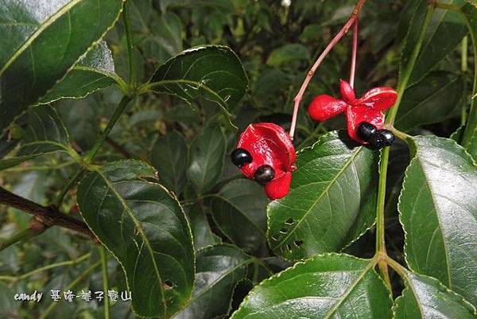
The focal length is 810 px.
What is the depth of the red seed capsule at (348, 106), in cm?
21.1
